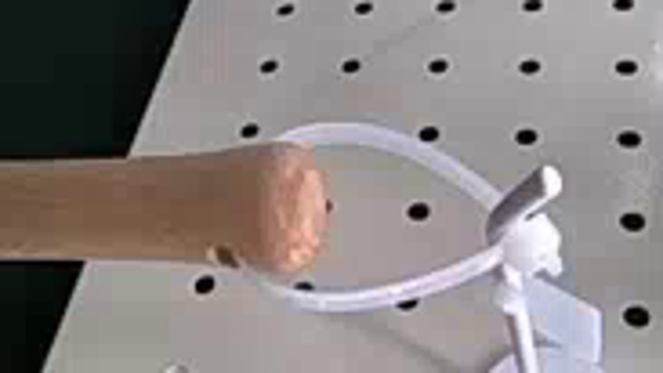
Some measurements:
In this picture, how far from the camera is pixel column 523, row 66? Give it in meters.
Maybe 0.256 m.
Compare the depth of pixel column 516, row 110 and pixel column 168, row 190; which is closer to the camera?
Going with pixel column 168, row 190.
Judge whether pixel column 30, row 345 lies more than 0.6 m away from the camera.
no
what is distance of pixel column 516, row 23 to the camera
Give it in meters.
Approximately 0.266 m.
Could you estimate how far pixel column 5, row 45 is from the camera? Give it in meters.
Roughly 0.335 m.
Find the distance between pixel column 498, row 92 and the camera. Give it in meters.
About 0.249 m from the camera.
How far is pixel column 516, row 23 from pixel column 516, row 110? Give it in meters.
Around 0.039 m.
